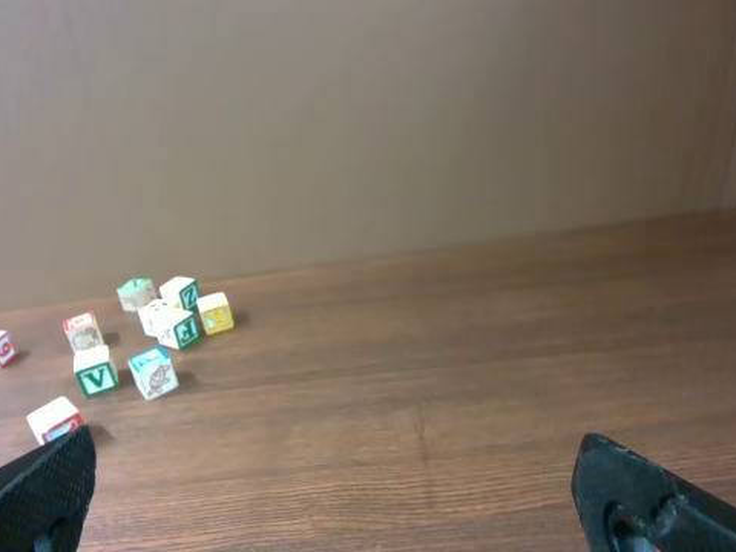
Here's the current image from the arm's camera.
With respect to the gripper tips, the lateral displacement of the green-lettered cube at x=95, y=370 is twenty-one centimetres left.
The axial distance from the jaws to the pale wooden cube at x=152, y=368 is twenty-seven centimetres.
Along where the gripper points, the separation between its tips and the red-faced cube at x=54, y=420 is twenty-one centimetres.
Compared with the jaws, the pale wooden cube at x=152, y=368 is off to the left.
